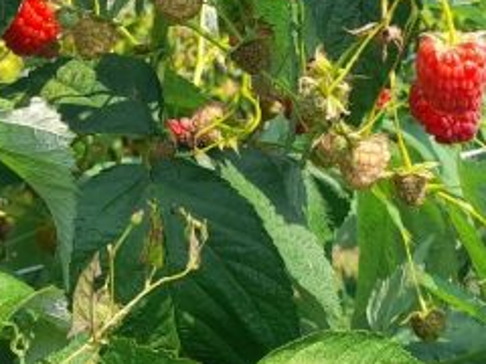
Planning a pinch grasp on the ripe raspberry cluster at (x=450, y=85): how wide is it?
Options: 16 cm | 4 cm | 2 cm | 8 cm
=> 2 cm
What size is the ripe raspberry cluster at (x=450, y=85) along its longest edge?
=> 3 cm
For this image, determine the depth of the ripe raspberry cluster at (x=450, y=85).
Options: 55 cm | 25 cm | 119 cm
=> 55 cm
